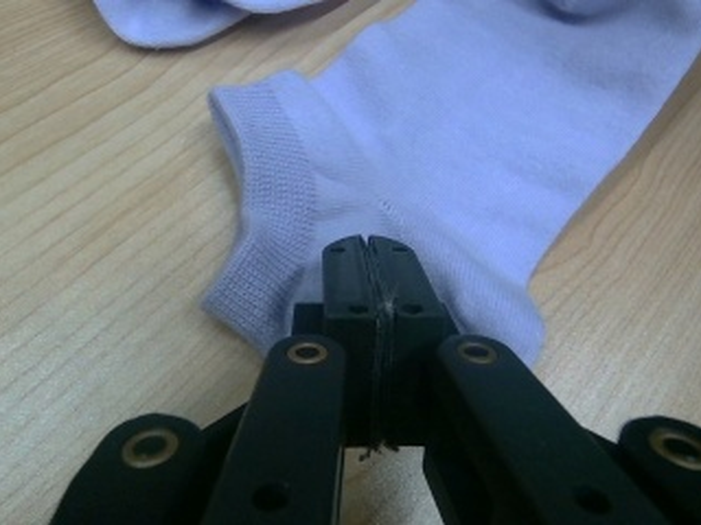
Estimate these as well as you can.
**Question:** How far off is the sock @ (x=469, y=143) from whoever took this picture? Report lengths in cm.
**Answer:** That's 13 centimeters.

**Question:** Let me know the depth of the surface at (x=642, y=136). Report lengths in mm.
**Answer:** 148 millimeters or so.

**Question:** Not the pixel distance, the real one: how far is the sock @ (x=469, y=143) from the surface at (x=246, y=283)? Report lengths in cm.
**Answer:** Straight line: 7 centimeters.

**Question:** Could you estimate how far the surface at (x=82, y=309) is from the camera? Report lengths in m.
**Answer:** Somewhere near 0.10 meters.

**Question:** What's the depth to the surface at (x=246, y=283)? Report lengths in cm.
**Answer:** I'd say 9 centimeters.

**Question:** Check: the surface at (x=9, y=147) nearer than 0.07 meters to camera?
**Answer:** no

